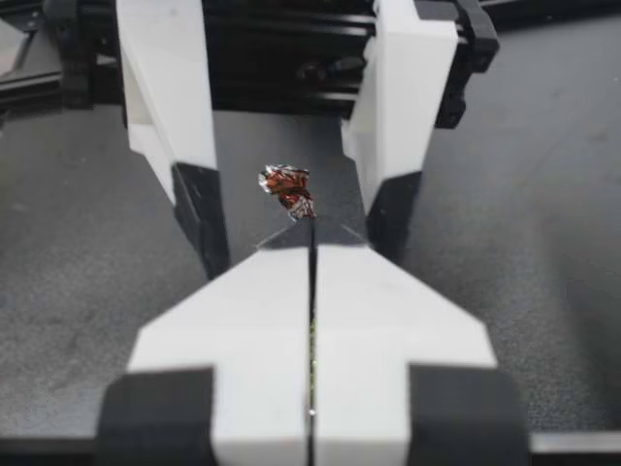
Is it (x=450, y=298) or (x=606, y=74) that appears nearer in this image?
(x=450, y=298)

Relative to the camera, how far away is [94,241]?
1.565 feet

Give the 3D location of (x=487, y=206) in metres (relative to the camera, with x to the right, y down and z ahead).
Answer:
(0.128, -0.025, 0.439)

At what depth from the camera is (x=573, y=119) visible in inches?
18.89

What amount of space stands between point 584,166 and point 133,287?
0.34 meters

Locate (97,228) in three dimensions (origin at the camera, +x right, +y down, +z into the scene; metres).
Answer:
(-0.165, -0.010, 0.485)

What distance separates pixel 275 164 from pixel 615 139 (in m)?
0.26

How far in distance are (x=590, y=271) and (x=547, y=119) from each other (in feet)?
0.48

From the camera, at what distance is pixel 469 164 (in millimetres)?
467

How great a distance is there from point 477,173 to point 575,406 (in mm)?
187

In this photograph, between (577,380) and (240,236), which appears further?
(240,236)

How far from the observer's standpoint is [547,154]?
46.1cm

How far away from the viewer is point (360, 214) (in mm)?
452

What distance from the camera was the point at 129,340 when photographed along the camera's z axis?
16.32 inches

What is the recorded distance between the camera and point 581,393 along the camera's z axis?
0.34m

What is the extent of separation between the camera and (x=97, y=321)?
0.43 m

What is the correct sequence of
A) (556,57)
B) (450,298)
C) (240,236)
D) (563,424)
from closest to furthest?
(563,424) → (450,298) → (240,236) → (556,57)

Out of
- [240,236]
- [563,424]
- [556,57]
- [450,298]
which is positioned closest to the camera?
[563,424]

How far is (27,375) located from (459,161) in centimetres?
34.2

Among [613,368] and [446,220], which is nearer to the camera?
[613,368]

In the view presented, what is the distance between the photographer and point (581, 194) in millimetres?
433

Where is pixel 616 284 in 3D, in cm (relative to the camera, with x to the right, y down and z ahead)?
(19.2, 2.7, 38.4)

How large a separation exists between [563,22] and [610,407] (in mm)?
370
